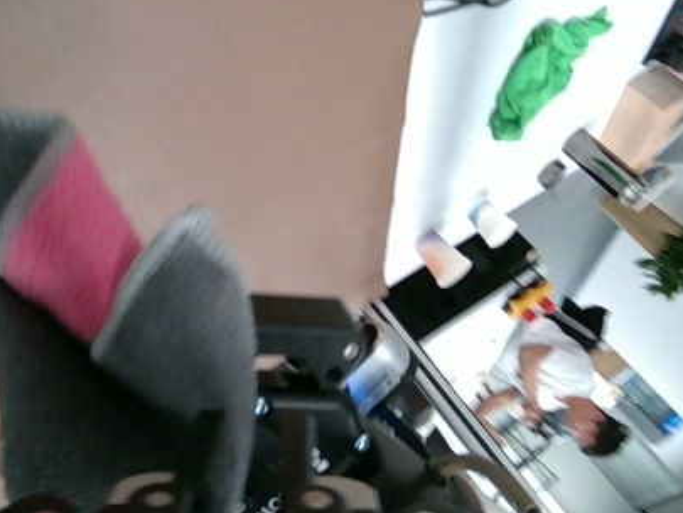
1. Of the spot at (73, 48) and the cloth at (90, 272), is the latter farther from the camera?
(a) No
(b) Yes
(a) No
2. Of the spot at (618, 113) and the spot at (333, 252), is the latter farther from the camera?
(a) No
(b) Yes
(a) No
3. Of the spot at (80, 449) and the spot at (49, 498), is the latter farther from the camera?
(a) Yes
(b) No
(b) No
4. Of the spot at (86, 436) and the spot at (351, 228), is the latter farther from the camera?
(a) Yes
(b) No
(a) Yes
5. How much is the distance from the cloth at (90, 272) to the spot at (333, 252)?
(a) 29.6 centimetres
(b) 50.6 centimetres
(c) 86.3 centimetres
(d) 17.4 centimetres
(c) 86.3 centimetres
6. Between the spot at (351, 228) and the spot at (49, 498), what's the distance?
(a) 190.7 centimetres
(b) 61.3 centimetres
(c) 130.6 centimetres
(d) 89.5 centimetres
(d) 89.5 centimetres
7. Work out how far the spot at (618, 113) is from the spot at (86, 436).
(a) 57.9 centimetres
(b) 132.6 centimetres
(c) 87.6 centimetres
(b) 132.6 centimetres
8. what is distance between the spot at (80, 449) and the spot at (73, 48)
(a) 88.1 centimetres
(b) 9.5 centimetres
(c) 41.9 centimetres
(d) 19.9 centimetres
(c) 41.9 centimetres
